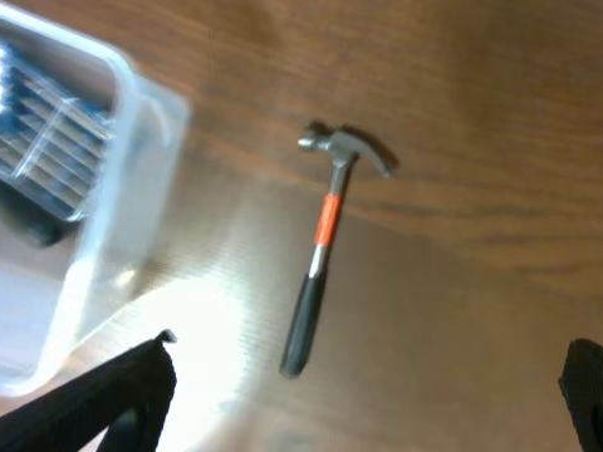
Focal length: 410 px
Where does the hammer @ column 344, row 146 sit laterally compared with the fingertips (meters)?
left by 0.015 meters
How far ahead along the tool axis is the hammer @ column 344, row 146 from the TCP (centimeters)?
20.4 centimeters
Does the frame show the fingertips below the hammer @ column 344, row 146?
yes
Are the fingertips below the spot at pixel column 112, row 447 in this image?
no
